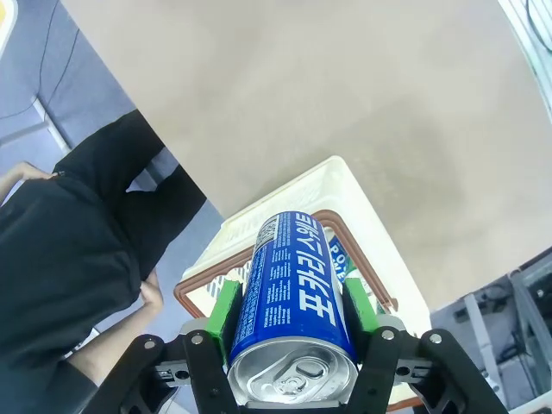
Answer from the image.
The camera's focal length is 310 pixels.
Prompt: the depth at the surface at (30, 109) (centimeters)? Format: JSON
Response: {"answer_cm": 156.2}

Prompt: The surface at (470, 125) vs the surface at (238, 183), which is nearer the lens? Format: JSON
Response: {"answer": "surface at (470, 125)"}

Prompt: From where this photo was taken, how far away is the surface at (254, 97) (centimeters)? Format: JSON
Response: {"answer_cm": 46.2}

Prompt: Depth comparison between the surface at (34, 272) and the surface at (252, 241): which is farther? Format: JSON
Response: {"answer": "surface at (34, 272)"}

